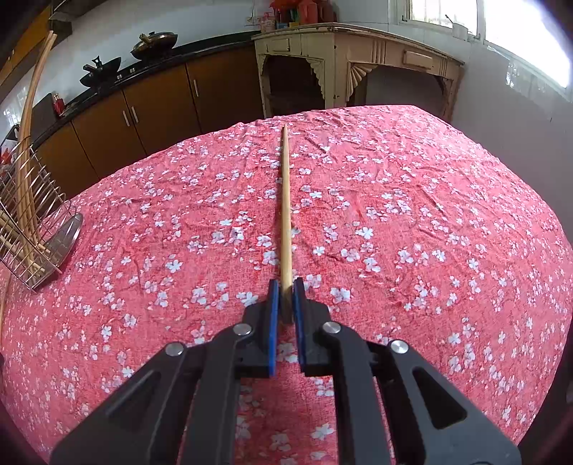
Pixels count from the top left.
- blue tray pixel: Not in view.
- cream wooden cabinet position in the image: <354, 60>
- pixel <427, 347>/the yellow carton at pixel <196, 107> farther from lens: No yellow carton in this image.
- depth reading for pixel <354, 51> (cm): 44.5
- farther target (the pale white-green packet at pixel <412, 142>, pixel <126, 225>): No pale white-green packet in this image.
